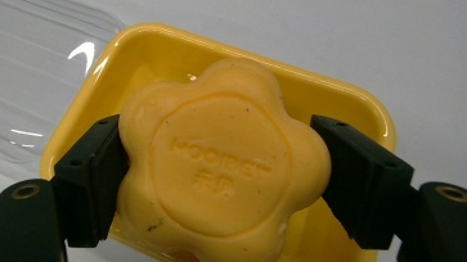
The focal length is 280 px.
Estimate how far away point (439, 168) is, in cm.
14.2
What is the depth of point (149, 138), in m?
0.072
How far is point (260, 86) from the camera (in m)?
0.073
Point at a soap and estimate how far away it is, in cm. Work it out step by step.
Position in the image: (229, 171)
Edge pixels: (131, 165), (330, 168)
Size in pixels = sqrt((330 - 131)^2 + (168 - 165)^2) = 199 px
Physical size: about 5.3 cm
Distance from the camera = focal length * physical size / size in pixels = 280 * 5.3 / 199 = 7.5 cm
